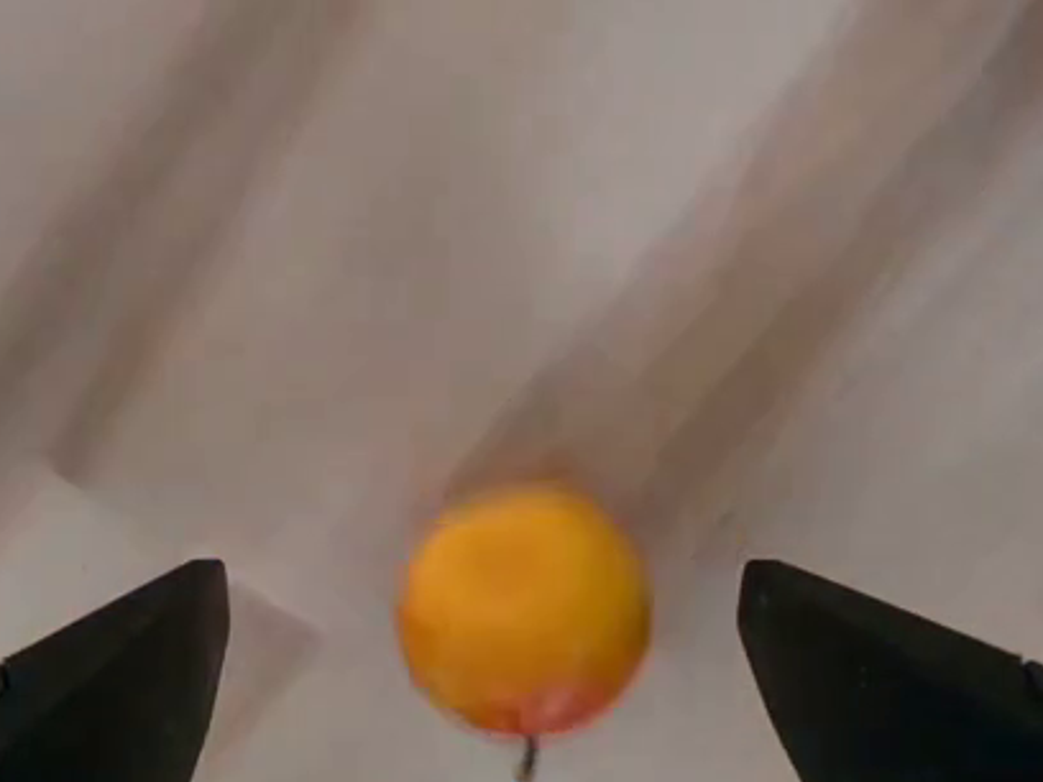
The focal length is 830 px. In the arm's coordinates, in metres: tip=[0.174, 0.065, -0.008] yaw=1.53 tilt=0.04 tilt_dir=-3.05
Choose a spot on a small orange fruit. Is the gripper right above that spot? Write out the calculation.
Small orange fruit: at (525, 606)
Where the gripper would land: (492, 604)
Offset right in the image ≈ 0.002 m
Offset up in the image ≈ 0.007 m
Image right, in the arm's axes = (cos(yaw), sin(yaw)) = (cos(1.53), sin(1.53)) = (0.041, 0.999)
Image up, in the arm's axes = (-sin(yaw), cos(yaw)) = (-0.999, 0.041)
Move = offset right × image right + offset up × image up = 0.002 × (0.041, 0.999) + 0.007 × (-0.999, 0.041) = (-0.007, 0.002) m
Goal = tip + move = (0.174, 0.065) + (-0.007, 0.002) = (0.167, 0.067) m
Length of the move = √((-0.007)² + 0.002²) = 0.007 m
Lined up (within 0.02 m)? 0.007 < 0.02, so yes
